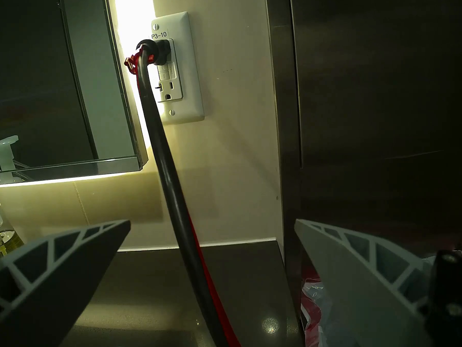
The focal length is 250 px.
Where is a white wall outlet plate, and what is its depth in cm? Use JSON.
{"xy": [172, 28], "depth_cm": 26.6}
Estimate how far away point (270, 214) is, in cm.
33.6
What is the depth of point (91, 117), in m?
0.251
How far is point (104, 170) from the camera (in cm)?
26.3
